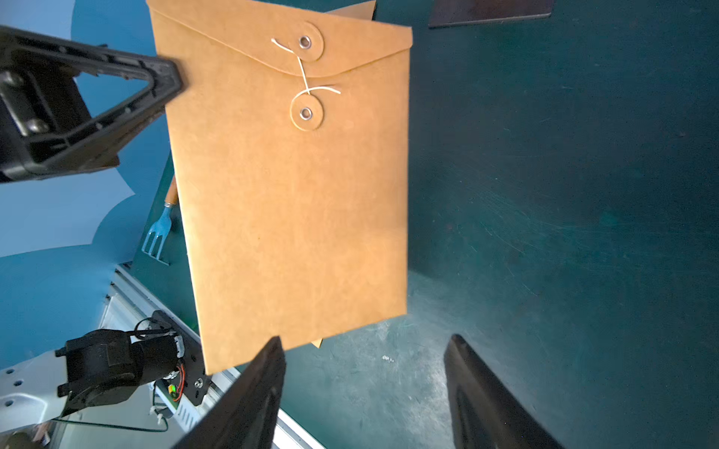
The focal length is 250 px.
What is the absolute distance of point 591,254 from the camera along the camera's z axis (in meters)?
0.238

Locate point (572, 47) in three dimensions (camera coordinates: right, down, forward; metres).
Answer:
(0.235, -0.166, 0.278)

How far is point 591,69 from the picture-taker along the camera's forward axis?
26.6 centimetres

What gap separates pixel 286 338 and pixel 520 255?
0.239 m

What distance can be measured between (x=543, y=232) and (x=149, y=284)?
0.723 meters

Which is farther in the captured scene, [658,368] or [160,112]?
[658,368]

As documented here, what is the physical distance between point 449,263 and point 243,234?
8.78 inches

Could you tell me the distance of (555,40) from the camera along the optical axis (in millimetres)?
286

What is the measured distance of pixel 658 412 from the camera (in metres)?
0.203

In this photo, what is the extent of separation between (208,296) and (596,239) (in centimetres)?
33.4

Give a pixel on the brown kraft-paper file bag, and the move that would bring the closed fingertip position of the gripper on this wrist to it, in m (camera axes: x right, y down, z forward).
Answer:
[288, 194], offset (-0.049, -0.060, 0.073)

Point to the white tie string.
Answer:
(303, 78)

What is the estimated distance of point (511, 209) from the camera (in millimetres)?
274

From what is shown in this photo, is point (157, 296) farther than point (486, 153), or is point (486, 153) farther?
point (157, 296)

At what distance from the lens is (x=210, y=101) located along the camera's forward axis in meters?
0.148

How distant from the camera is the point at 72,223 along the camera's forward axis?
1.757 feet

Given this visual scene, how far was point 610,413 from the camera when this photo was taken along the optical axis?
214 mm

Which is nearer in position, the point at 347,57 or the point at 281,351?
the point at 281,351

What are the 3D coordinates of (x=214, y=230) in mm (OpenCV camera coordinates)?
(-94, 12, 162)
